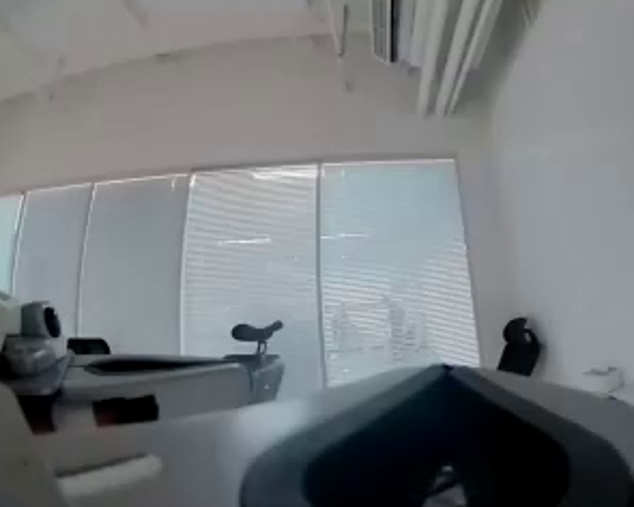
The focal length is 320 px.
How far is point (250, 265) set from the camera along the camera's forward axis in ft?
7.801

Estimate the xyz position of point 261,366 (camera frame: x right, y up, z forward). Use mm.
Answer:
(-318, -603, 1841)

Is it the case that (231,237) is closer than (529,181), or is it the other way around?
(529,181)

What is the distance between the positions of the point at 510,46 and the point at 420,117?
889 mm

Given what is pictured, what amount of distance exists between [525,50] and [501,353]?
1900mm

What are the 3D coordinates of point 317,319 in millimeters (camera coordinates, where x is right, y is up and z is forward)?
(-9, -429, 2221)

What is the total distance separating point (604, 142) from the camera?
0.788 metres

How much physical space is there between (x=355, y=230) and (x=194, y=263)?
1.189m

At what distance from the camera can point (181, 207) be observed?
2597 mm

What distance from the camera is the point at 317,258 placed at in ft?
7.457

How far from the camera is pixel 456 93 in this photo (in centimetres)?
193.6

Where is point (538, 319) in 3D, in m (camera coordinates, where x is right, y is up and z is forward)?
(1.205, -0.418, 1.541)

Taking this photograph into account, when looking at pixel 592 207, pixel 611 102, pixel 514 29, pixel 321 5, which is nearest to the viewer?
pixel 611 102

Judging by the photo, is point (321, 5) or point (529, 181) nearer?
point (529, 181)

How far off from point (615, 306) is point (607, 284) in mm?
92

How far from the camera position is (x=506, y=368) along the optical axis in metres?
1.655

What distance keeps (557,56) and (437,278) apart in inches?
60.39

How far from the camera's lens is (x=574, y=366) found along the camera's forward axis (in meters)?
1.166

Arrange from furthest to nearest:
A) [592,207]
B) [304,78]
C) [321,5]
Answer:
[304,78]
[321,5]
[592,207]

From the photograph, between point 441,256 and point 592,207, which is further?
point 441,256

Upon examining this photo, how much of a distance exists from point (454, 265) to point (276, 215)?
1.286 m

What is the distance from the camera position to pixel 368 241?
2211 millimetres

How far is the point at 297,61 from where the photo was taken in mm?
2545
